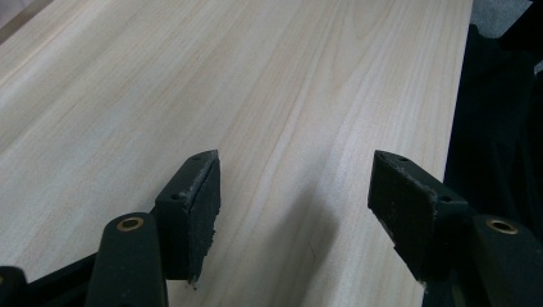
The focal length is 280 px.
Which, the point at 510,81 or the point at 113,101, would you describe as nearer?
the point at 113,101

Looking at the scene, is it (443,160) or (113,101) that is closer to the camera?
(113,101)

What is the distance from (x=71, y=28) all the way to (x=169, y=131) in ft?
0.21

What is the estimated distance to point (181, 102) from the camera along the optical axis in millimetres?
123

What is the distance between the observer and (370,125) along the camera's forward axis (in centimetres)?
14.3

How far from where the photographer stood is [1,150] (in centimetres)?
10.1

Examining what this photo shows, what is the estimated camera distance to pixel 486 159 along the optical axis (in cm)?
20.3

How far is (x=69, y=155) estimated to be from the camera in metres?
0.11

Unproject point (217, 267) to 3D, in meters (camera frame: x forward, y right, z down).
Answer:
(0.106, -0.021, 0.044)

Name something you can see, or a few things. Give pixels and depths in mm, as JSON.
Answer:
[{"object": "wooden table", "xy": [192, 77], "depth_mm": 129}]

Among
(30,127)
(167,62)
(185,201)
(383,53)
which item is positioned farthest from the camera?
(383,53)

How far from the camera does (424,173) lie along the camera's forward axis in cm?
7.7

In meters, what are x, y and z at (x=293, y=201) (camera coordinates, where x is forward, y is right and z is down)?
(0.121, 0.010, 0.021)

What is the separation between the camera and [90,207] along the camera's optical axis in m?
0.10

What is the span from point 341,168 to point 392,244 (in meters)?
0.04

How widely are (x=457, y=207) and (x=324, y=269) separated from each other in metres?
0.07

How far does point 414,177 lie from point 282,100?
77 mm

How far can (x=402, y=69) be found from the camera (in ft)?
0.53
